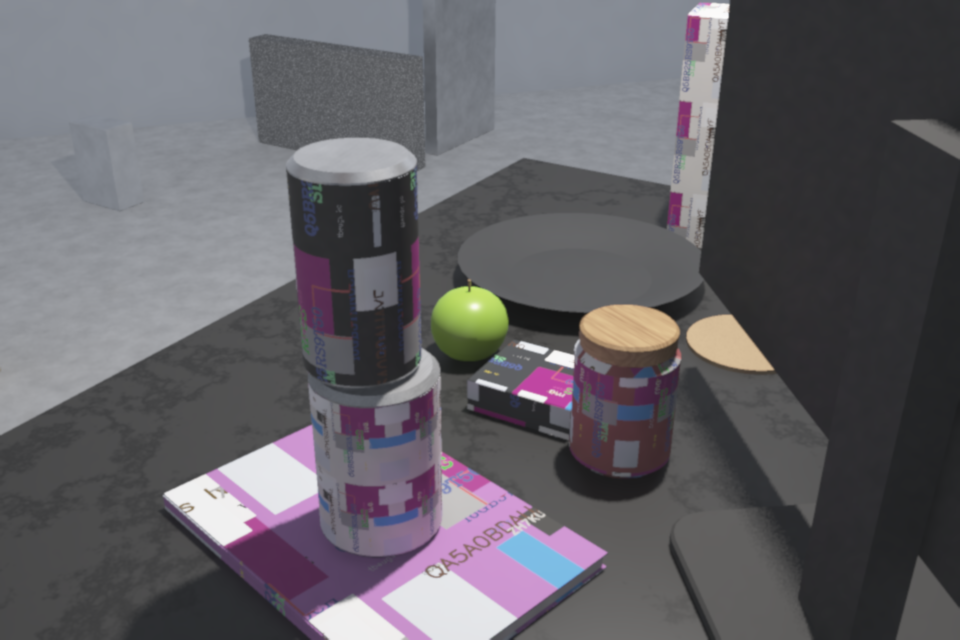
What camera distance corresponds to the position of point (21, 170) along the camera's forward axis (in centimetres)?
339.6

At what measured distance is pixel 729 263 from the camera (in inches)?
27.59

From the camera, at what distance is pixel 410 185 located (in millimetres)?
497

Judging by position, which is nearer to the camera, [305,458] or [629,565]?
[629,565]

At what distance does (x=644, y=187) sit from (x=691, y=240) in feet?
0.608

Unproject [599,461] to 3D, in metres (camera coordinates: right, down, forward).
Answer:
(0.079, 0.094, 0.659)

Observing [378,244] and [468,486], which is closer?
[378,244]

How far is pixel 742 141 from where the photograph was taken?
665 mm

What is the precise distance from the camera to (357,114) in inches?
133.48

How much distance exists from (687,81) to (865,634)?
1.974 ft

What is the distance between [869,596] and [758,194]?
0.270 metres

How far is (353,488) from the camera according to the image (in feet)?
1.811

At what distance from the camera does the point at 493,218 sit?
1.095 meters

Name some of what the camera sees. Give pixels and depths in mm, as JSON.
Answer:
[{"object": "plate", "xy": [581, 261], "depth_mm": 981}, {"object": "book", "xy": [398, 597], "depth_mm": 548}]

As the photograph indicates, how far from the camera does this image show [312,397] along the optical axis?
0.546 meters

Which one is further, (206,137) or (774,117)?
(206,137)

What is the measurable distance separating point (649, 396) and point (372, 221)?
9.36 inches

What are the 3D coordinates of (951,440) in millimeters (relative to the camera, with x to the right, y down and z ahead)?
(210, 54, 442)
